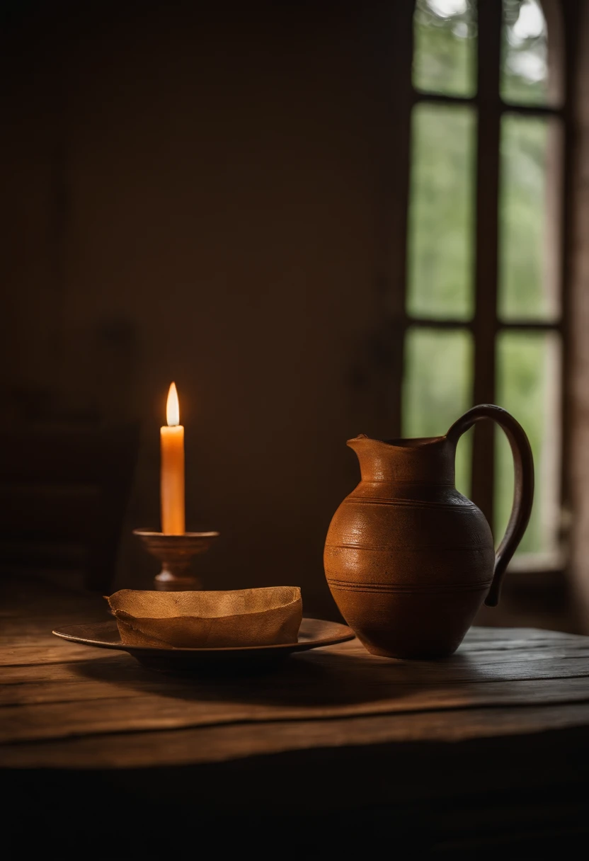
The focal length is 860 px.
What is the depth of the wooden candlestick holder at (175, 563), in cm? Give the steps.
Edges: (132, 533), (219, 533)
Real size ≈ 10.0 cm
Apparent size = 219 − 132 = 87 px
Depth = focal length × real size ÷ apparent size = 860 × 10.0 ÷ 87 = 98.9 cm
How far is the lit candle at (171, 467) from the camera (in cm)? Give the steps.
Edges: (171, 382), (173, 535)
Real size ≈ 17.8 cm
Apparent size = √((173 − 171)² + (535 − 382)²) = 153 px
Depth = focal length × real size ÷ apparent size = 860 × 17.8 ÷ 153 = 100.1 cm
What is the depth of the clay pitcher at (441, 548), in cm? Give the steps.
Edges: (452, 425), (452, 654)
Real size ≈ 21.7 cm
Apparent size = 654 − 425 = 229 px
Depth = focal length × real size ÷ apparent size = 860 × 21.7 ÷ 229 = 81.5 cm
